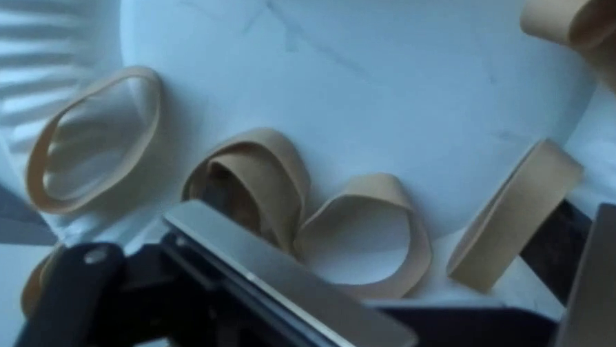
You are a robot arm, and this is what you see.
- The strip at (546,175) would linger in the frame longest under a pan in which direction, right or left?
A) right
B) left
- A)
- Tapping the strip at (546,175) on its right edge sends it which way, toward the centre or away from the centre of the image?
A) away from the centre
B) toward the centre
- B)
